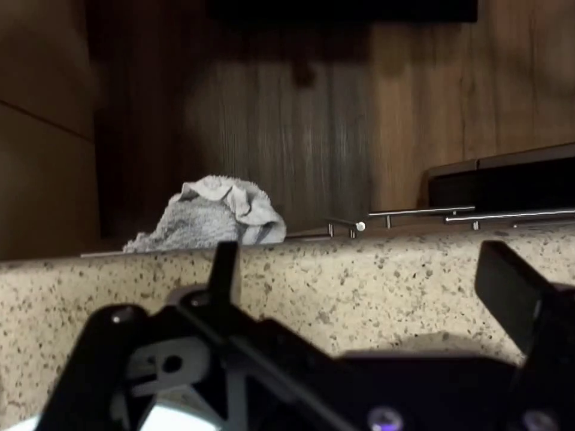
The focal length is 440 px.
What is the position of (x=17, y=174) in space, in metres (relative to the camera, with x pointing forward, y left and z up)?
(0.618, 0.384, 0.058)

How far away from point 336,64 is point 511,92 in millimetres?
494

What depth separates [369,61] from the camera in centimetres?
116.8

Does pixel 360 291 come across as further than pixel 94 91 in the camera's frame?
No

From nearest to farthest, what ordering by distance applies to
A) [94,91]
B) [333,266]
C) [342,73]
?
[333,266], [94,91], [342,73]

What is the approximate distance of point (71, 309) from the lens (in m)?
0.266

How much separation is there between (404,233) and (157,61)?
97.4 cm

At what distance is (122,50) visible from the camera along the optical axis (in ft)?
3.562

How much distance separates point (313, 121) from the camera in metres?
1.148

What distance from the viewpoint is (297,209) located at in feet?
3.746

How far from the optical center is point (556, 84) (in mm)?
1234

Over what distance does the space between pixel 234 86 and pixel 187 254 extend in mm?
916

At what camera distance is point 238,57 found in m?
1.123

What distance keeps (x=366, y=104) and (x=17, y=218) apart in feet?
2.826

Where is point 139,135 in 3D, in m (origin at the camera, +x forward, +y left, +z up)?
(1.091, 0.370, 0.200)

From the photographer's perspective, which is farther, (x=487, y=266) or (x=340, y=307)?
(x=340, y=307)

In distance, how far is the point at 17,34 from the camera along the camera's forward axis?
638 mm

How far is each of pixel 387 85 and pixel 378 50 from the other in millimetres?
95

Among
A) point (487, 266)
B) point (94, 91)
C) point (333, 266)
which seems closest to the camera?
point (487, 266)

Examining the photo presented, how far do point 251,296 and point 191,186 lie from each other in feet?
0.494

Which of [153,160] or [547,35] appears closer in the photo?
[153,160]

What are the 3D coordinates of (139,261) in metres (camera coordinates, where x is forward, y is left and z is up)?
(0.274, 0.093, -0.029)

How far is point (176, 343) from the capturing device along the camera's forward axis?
0.112m
